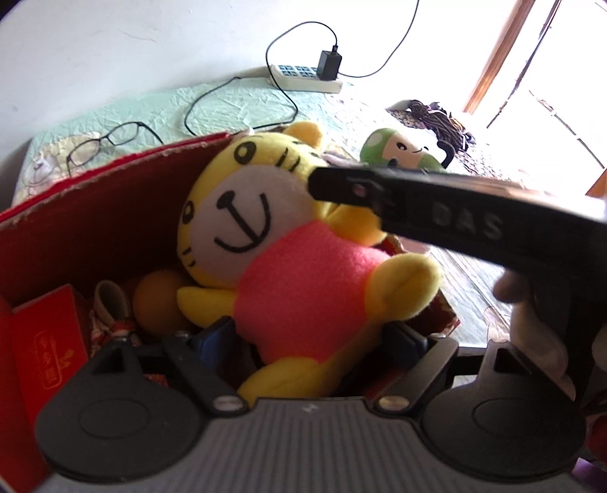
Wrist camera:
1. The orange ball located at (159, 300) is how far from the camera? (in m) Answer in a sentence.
The orange ball located at (159, 300) lies at roughly 0.175 m from the camera.
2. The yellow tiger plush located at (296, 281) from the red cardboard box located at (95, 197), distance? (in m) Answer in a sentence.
The distance from the yellow tiger plush located at (296, 281) to the red cardboard box located at (95, 197) is 0.143 m.
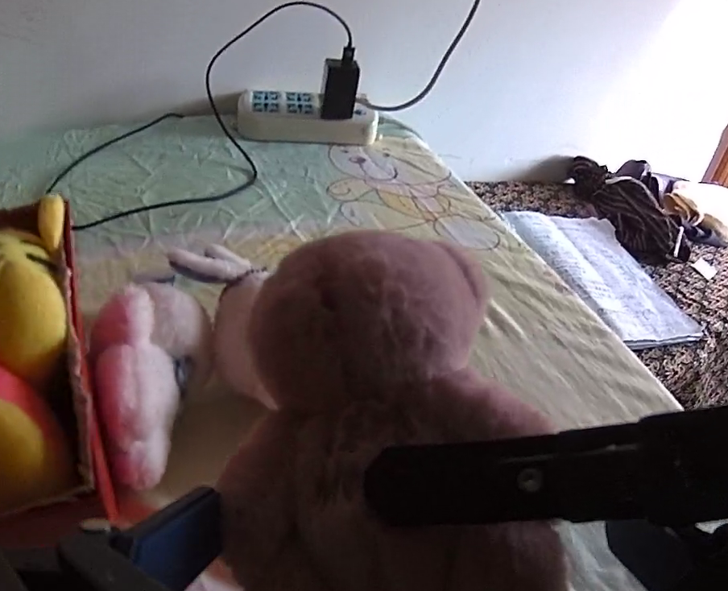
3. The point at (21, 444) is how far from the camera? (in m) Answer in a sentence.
The point at (21, 444) lies at roughly 0.159 m from the camera.
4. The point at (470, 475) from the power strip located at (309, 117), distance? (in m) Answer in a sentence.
The distance from the point at (470, 475) to the power strip located at (309, 117) is 0.631 m.
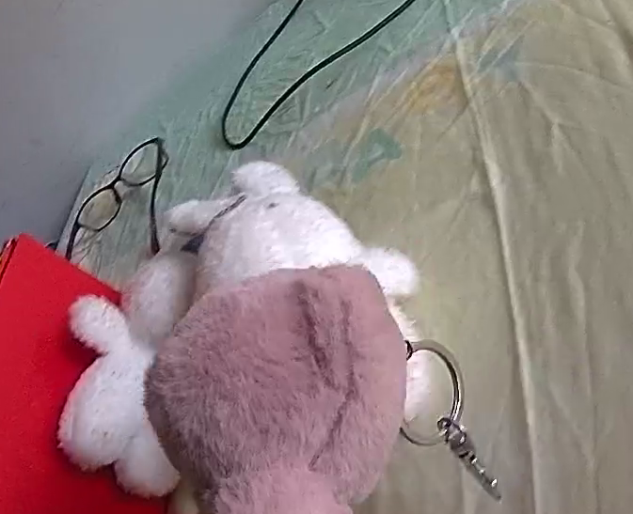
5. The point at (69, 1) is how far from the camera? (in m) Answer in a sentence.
The point at (69, 1) lies at roughly 0.693 m from the camera.
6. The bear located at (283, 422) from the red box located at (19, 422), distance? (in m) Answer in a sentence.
The distance from the bear located at (283, 422) to the red box located at (19, 422) is 0.222 m.
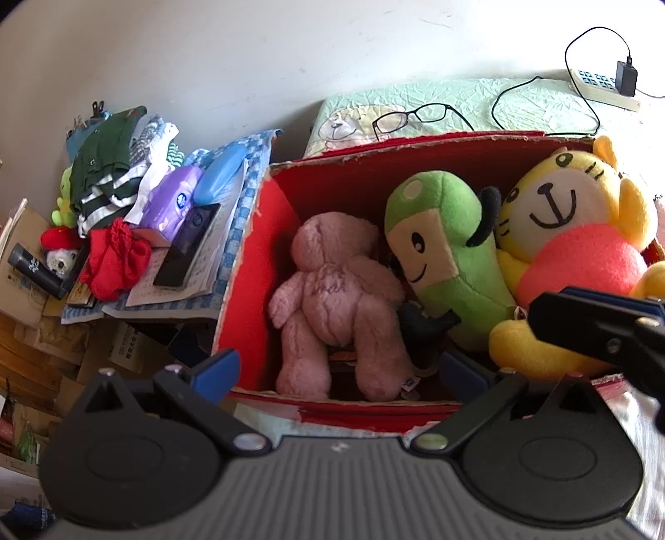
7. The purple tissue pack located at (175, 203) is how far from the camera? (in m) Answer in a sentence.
The purple tissue pack located at (175, 203) lies at roughly 0.461 m from the camera.
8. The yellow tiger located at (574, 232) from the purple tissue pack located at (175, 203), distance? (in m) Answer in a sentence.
The distance from the yellow tiger located at (574, 232) to the purple tissue pack located at (175, 203) is 0.536 m.
